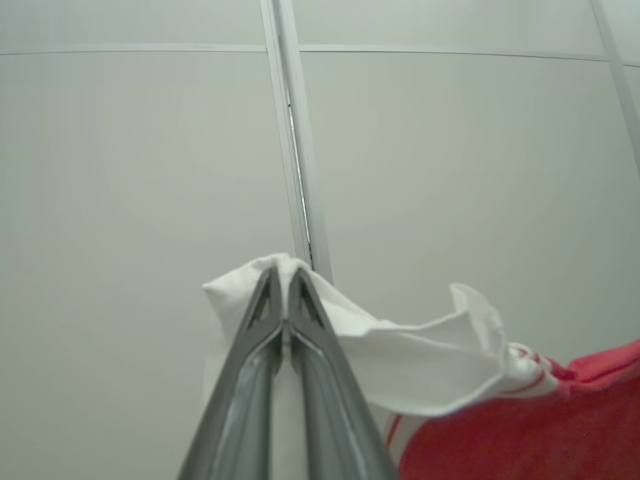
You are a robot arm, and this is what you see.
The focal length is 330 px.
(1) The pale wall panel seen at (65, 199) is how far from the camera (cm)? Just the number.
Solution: 59.6
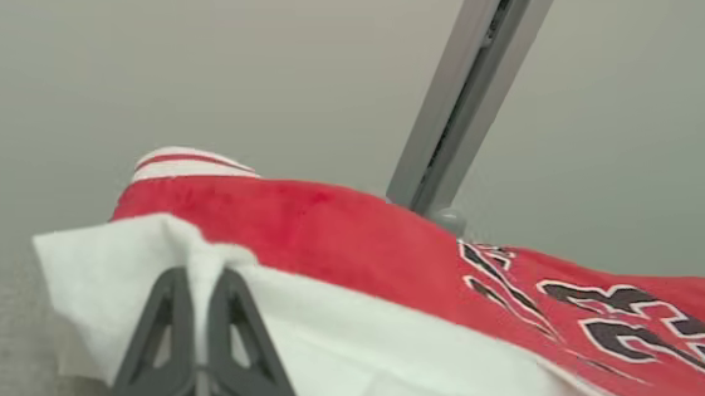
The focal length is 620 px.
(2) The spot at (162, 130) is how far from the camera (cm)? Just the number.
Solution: 55.0
